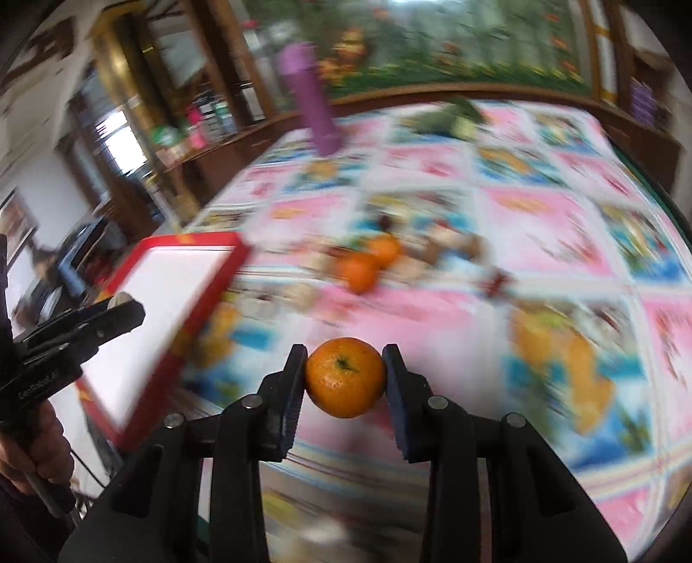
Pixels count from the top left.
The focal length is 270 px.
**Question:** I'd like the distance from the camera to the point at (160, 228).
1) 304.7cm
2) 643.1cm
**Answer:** 1) 304.7cm

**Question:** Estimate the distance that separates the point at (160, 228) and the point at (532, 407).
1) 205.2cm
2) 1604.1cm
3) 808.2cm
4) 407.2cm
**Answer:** 4) 407.2cm

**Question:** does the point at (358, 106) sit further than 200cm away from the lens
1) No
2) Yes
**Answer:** 1) No

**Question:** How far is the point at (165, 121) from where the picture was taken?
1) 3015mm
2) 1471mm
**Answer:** 2) 1471mm

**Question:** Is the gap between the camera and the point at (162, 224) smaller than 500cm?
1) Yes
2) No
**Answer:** 1) Yes

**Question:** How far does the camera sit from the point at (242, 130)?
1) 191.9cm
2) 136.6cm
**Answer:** 2) 136.6cm

